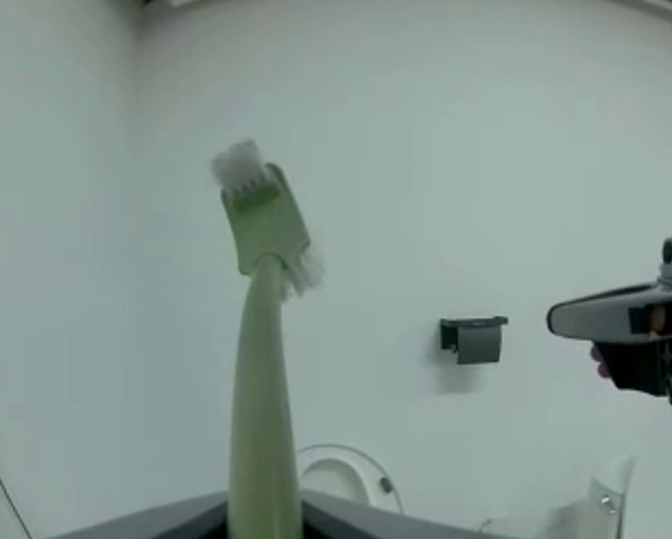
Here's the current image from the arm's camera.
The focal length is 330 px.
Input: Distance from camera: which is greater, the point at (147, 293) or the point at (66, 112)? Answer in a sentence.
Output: Ranking the point at (147, 293) and the point at (66, 112) by depth, the farther comes out as the point at (147, 293).
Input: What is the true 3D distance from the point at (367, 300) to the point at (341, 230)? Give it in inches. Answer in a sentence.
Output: The distance separating the point at (367, 300) and the point at (341, 230) is roughly 9.4 inches.
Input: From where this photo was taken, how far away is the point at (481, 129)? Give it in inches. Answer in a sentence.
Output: In camera coordinates, the point at (481, 129) has a depth of 44.8 inches.
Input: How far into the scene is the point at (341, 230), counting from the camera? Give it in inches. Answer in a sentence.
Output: The camera is separated from the point at (341, 230) by 42.9 inches.
